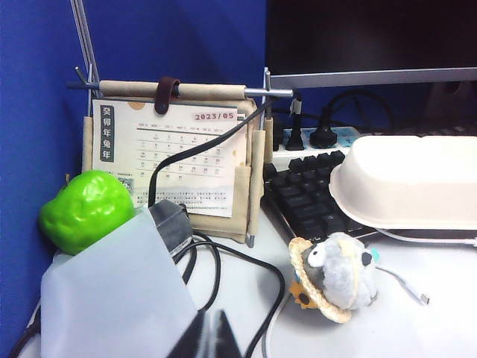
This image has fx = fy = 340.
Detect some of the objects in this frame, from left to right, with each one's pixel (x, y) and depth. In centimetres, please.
1. green plastic fruit: [94, 203]; 30.1 cm
2. desk calendar: [130, 139]; 36.2 cm
3. white USB cable: [265, 339]; 26.1 cm
4. black plug: [278, 128]; 45.6 cm
5. black plug: [295, 142]; 47.9 cm
6. black keyboard: [298, 199]; 36.5 cm
7. black computer monitor: [310, 43]; 37.7 cm
8. black plug: [323, 137]; 47.9 cm
9. gray plush toy: [340, 266]; 24.6 cm
10. white power strip: [346, 136]; 51.7 cm
11. white plastic container: [382, 182]; 31.8 cm
12. white USB cable: [423, 298]; 29.0 cm
13. black keyboard: [466, 129]; 48.4 cm

